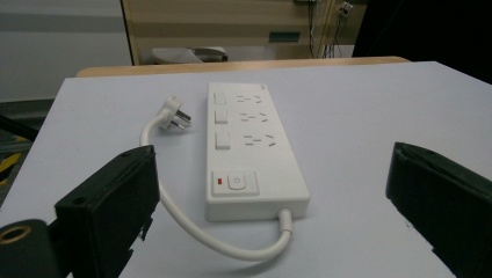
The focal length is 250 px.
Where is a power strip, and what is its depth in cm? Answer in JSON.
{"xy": [257, 187], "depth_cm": 21.1}
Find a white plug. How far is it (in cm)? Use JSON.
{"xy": [169, 109], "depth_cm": 27.9}
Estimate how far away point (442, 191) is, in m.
0.069
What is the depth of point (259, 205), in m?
0.205
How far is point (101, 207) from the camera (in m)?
0.060
